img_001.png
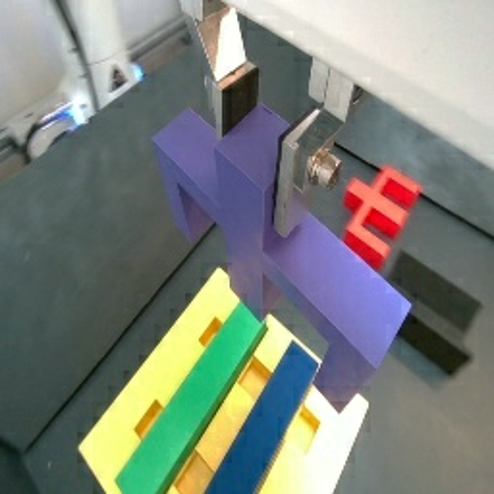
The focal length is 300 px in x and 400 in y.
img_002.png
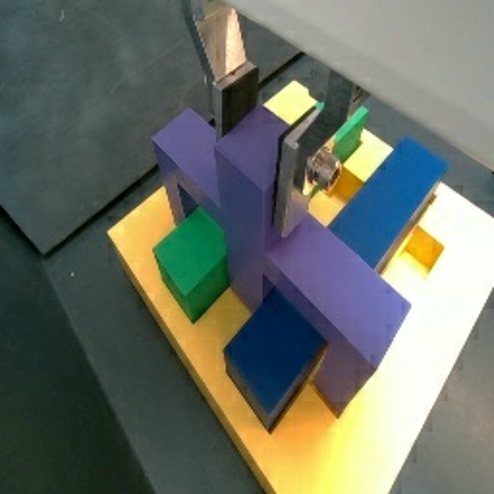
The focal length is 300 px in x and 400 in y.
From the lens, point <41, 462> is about 15.0 cm away.
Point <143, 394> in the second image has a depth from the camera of 24.0 cm.
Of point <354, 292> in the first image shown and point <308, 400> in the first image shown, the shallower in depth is point <354, 292> in the first image shown.
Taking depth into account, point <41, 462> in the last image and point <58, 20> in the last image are 29.9 cm apart.
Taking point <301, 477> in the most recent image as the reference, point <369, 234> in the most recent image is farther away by 3.8 cm.
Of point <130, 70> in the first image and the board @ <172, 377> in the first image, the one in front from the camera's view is the board @ <172, 377> in the first image.
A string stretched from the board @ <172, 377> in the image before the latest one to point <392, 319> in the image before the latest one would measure 27.9 cm.
